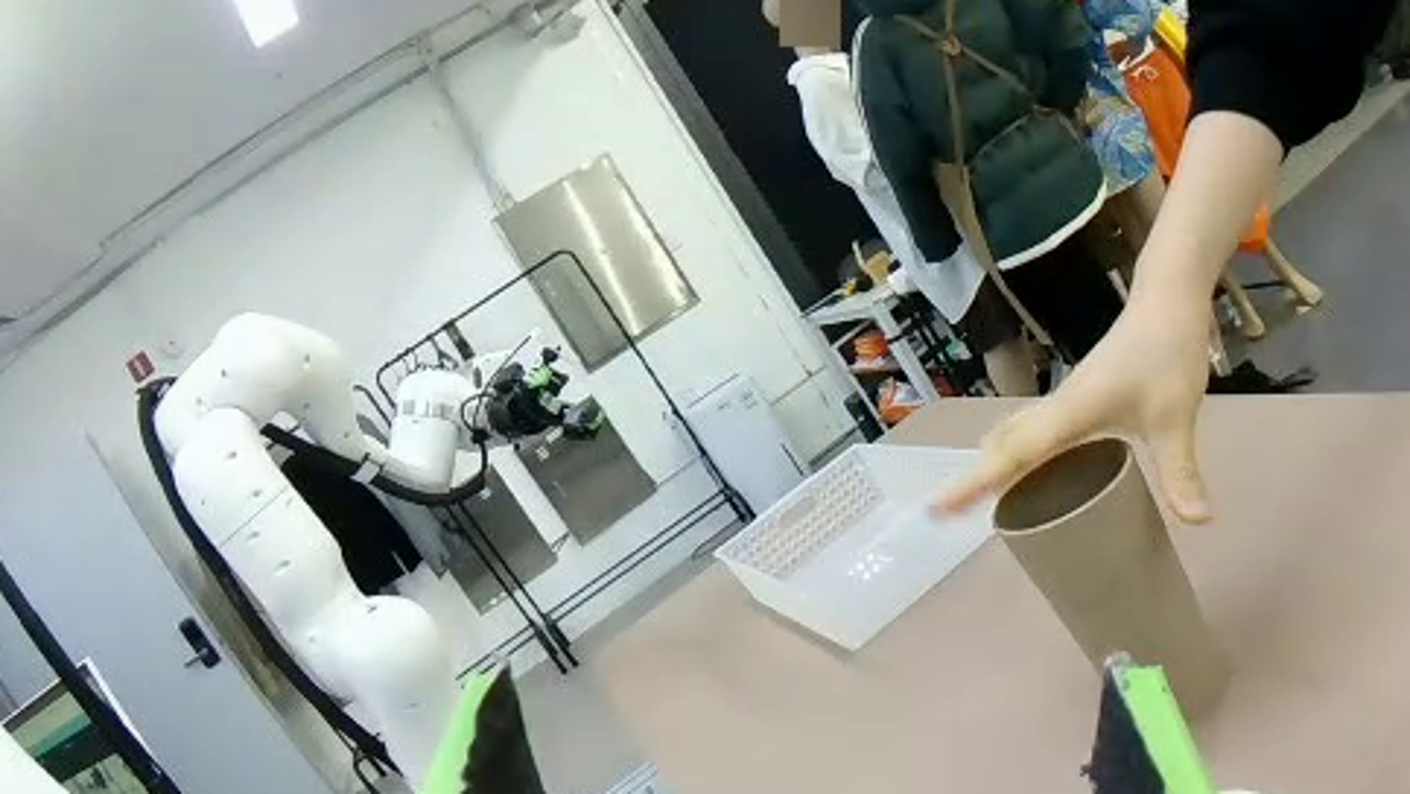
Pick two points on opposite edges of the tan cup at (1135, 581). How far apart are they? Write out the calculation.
Actual span ≈ 6.8 cm
Opposite edges: (1066, 623), (1174, 558)
Span in the image = √((1174 − 1066)² + (623 − 558)²) = 126 px
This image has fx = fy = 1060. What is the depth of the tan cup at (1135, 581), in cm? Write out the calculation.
Depth = focal length × actual span / span in the image = 1060 × 6.8 / 126 = 57.2 cm
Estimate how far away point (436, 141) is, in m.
4.211
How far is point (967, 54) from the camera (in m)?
2.285
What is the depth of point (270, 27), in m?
2.888
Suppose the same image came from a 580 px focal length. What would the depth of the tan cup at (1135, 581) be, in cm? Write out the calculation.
Depth = focal length × actual span / span in the image = 580 × 6.8 / 126 = 31.3 cm
